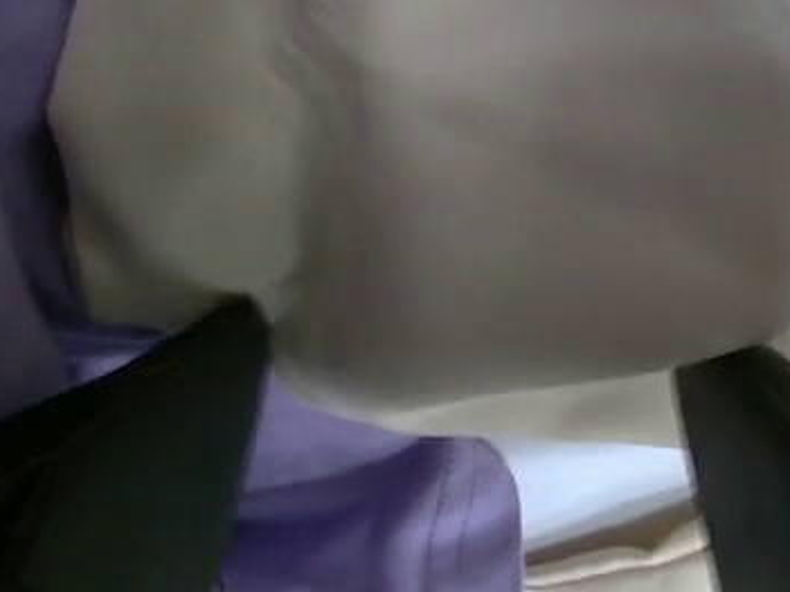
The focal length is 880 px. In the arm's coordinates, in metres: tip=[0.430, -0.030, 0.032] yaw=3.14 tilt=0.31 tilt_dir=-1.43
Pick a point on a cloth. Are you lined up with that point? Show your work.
Cloth: pixel (572, 32)
Spot straight below the gripper: (462, 322)
Offset right in the image ≈ 0.016 m
Offset up in the image ≈ 0.058 m
Image right, in the arm's axes = (cos(yaw), sin(yaw)) = (cos(3.14), sin(3.14)) = (-1.000, 0.002)
Image up, in the arm's axes = (-sin(yaw), cos(yaw)) = (-0.002, -1.000)
Move = offset right × image right + offset up × image up = 0.016 × (-1.000, 0.002) + 0.058 × (-0.002, -1.000) = (-0.016, -0.058) m
New position = tip + move = (0.430, -0.030) + (-0.016, -0.058) = (0.414, -0.088) m
Length of the move = √((-0.016)² + (-0.058)²) = 0.060 m
Lined up (within 0.02 m)? 0.060 ≥ 0.02, so no
